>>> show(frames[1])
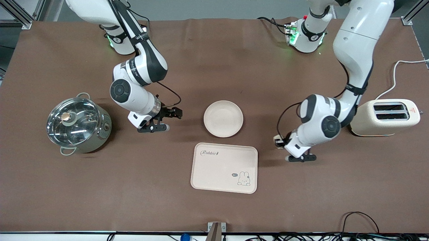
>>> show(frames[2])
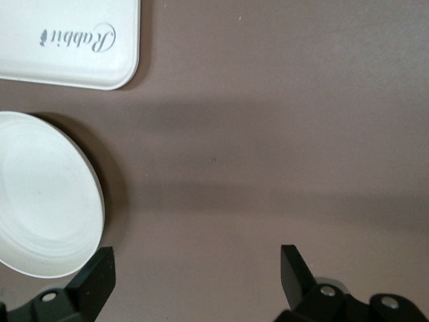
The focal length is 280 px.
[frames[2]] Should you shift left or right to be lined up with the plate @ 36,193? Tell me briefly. From what I can see, left.
